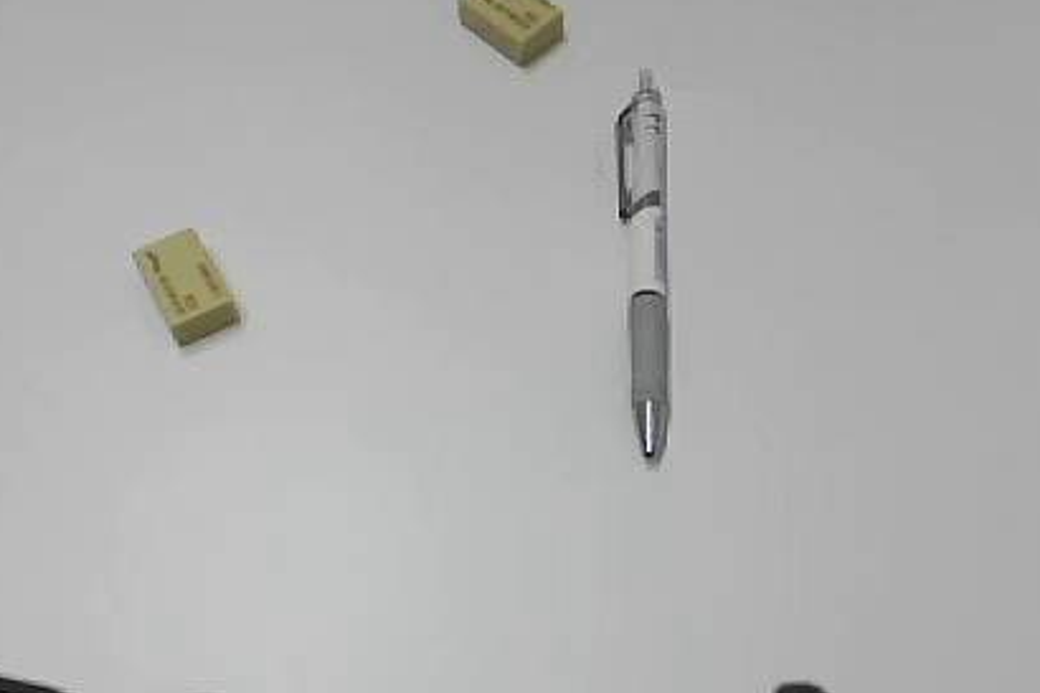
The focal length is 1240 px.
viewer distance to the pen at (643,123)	16.3 in
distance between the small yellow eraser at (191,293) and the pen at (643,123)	6.2 in
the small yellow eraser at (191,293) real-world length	1.3 in
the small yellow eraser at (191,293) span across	0.8 in
